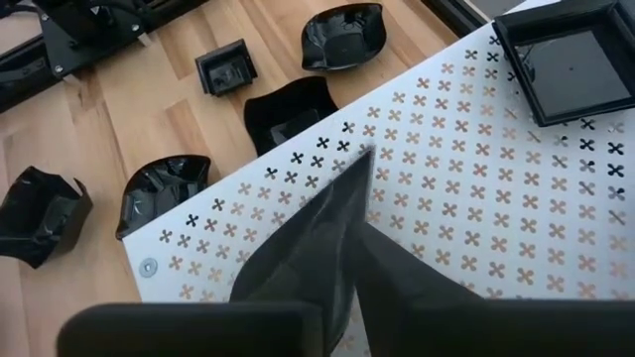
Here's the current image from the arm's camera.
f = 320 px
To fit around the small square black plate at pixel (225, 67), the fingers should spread 60 millimetres.
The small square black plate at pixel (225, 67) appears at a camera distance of 366 millimetres.
